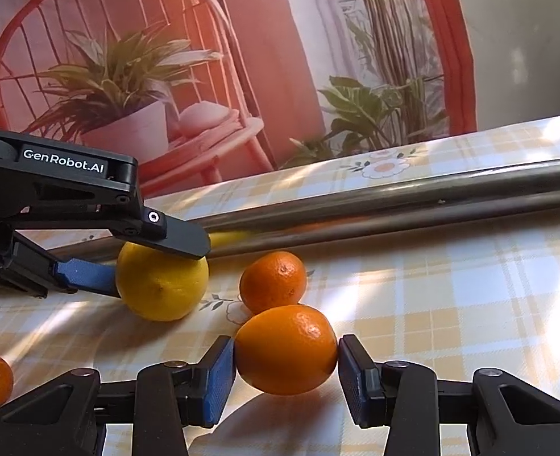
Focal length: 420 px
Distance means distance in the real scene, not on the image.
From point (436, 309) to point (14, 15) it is 0.67 metres.
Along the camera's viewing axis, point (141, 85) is 0.62 metres out.
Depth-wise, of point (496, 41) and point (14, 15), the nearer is point (14, 15).
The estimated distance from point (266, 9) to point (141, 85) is 0.24 metres.
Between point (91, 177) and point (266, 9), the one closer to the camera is point (91, 177).
